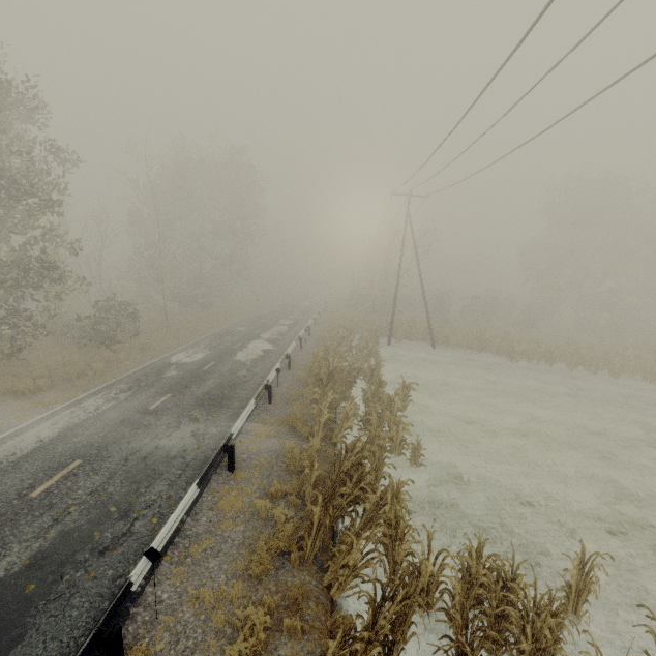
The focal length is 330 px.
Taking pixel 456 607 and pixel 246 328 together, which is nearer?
pixel 456 607

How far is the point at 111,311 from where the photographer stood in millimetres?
23785

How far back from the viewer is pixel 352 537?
6445 millimetres

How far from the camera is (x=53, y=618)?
5453mm

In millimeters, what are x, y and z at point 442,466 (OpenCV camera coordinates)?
(4016, 4865, 11659)

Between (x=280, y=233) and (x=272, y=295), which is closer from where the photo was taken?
(x=272, y=295)

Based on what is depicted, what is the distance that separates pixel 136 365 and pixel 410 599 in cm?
1867

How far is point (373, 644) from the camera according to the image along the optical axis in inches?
184

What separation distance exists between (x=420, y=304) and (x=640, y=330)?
25.4 meters

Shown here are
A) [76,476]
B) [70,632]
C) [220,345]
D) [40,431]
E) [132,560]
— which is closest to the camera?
[70,632]

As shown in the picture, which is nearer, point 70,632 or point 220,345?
point 70,632

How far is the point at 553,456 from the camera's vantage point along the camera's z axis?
1260 centimetres

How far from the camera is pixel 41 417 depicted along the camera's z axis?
40.1 ft

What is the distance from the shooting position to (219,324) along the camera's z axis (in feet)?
108

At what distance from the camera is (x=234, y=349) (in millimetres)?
22620

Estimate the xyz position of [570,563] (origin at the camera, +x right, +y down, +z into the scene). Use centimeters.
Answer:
(577, 561, 789)

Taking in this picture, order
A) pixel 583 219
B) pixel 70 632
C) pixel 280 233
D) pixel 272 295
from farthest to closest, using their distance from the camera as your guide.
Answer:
1. pixel 280 233
2. pixel 272 295
3. pixel 583 219
4. pixel 70 632

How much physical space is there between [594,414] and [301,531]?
16.6 meters

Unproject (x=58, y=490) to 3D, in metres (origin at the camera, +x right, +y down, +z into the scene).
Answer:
(-6.75, 4.08, 8.28)
